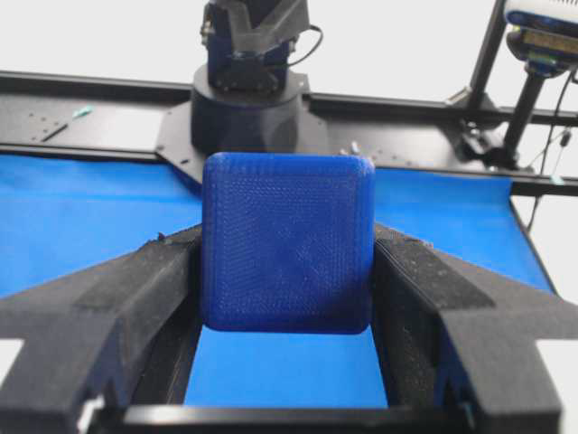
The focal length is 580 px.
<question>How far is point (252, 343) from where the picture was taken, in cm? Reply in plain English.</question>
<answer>Depth: 49.1 centimeters.</answer>
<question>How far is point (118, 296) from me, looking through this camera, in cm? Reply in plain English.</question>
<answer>Estimated at 10.0 centimeters.</answer>
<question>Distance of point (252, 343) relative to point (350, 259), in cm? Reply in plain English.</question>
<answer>Close to 37.5 centimeters.</answer>
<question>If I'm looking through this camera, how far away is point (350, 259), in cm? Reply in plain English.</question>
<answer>Roughly 13.1 centimeters.</answer>
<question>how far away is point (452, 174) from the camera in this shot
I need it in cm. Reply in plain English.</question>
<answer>Maybe 66.1 centimeters.</answer>
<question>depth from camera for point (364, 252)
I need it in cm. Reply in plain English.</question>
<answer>Estimated at 13.2 centimeters.</answer>
